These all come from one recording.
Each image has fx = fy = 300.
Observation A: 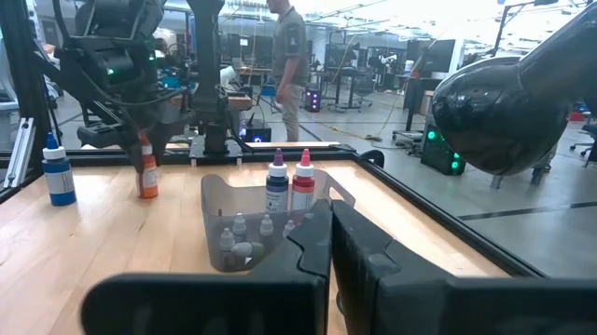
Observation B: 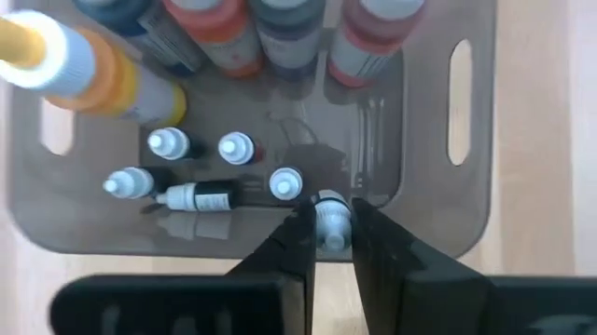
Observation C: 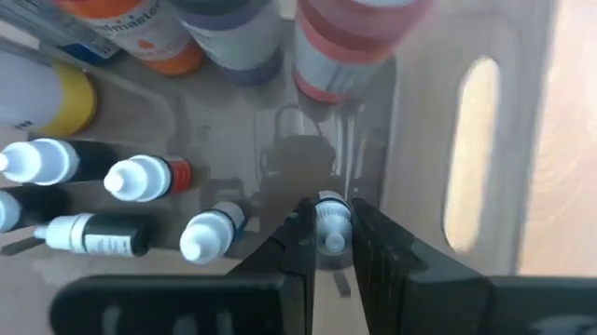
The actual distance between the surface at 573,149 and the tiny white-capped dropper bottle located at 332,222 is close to 15 cm.
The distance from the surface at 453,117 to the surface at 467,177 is 3 cm.
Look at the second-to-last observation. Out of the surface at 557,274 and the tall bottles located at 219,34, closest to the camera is the tall bottles located at 219,34.
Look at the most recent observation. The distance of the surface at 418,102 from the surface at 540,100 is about 7 cm.
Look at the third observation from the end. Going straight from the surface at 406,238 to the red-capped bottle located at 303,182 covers 19 cm.
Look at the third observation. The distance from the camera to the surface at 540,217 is 16 cm.
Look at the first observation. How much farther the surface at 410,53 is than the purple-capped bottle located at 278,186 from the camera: 364 cm.
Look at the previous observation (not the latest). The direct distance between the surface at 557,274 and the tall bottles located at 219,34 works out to 26 cm.
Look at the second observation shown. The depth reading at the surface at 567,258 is 21 cm.
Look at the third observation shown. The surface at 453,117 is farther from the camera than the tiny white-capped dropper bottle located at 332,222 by 6 cm.
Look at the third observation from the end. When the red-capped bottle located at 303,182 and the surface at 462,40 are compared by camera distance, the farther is the surface at 462,40.
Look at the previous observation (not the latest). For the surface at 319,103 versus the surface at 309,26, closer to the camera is the surface at 309,26.
